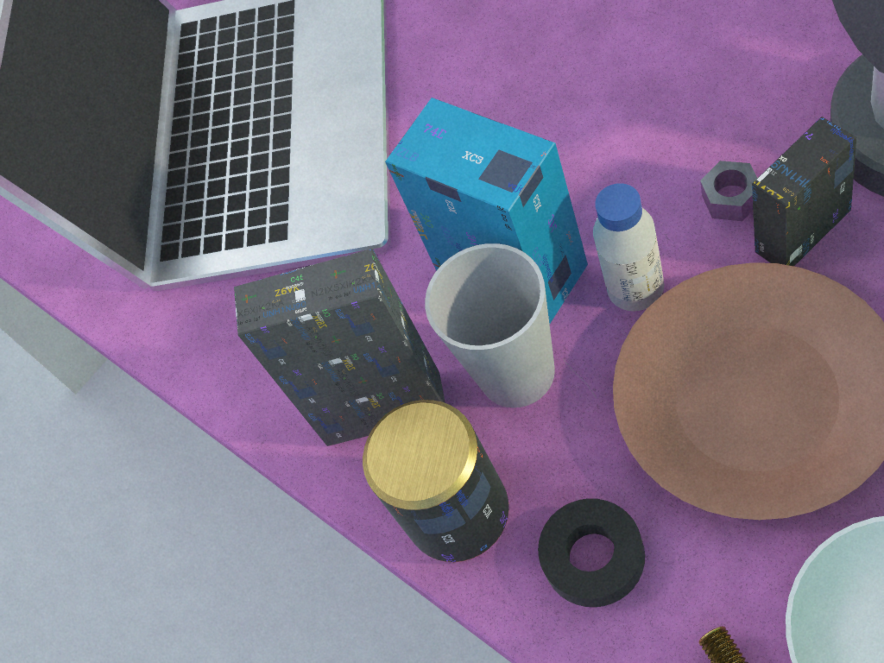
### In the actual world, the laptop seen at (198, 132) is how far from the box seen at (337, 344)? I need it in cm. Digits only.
36.8

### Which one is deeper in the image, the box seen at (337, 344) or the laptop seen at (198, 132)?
laptop

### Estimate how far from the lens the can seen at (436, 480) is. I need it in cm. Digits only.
75.4

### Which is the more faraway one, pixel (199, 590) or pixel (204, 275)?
pixel (199, 590)

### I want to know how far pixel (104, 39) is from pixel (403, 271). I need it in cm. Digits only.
33.4

